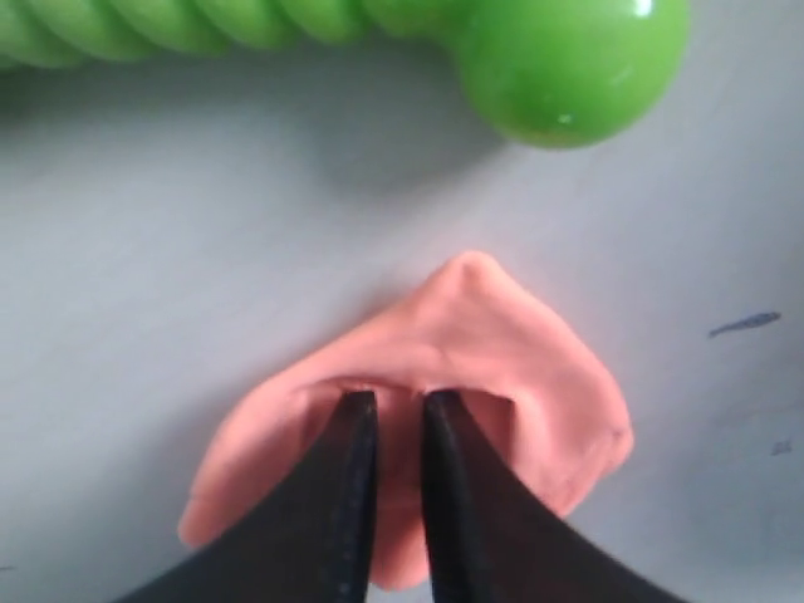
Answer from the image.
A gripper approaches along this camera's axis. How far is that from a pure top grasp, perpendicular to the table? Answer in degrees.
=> 23
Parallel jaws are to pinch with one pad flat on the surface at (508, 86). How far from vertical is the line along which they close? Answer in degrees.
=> 44
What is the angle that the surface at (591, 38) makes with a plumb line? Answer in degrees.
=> 81
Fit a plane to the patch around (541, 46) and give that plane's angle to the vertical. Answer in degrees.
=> 69
